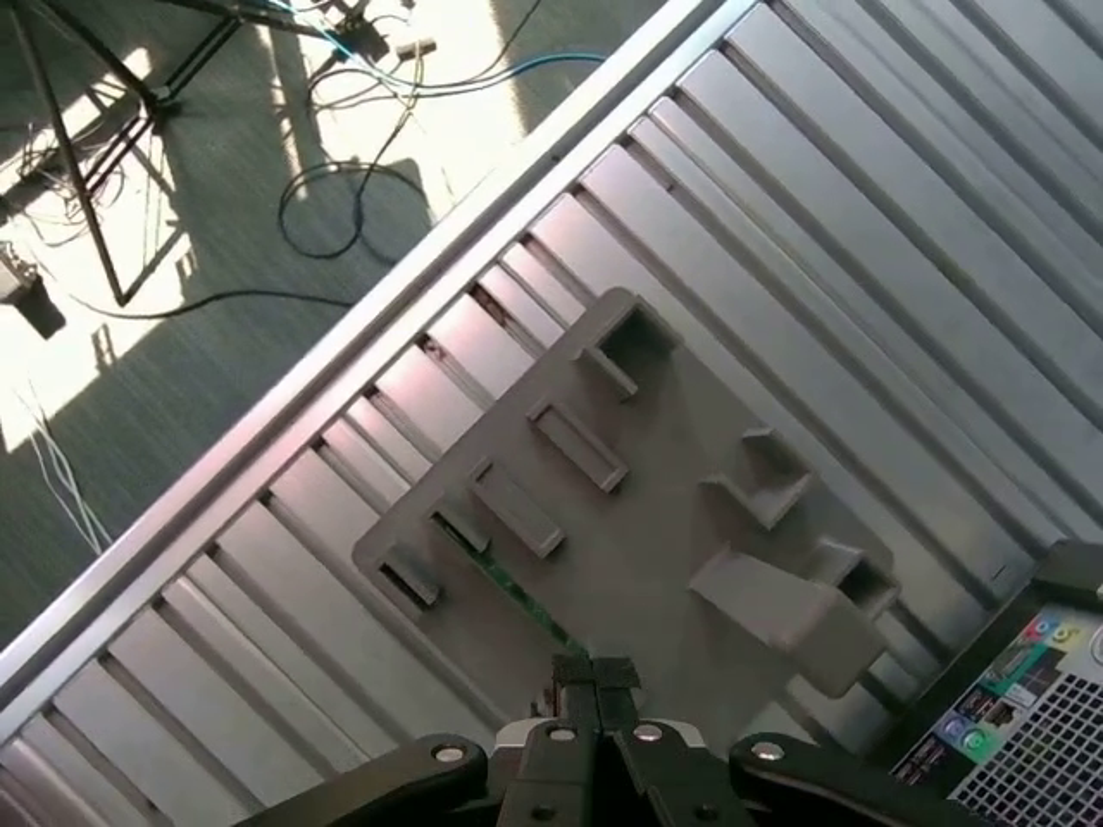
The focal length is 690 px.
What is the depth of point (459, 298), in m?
0.376
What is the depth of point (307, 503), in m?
0.366
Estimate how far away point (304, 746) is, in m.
0.360
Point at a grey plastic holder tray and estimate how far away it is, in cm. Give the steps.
Pixel: (617, 512)
Edges: (485, 416), (767, 699)
Span in the image = √((767 - 485)² + (699 - 416)²) = 400 px
Real span ≈ 21.4 cm
Distance = focal length × real span / span in the image = 690 × 21.4 / 400 = 36.9 cm
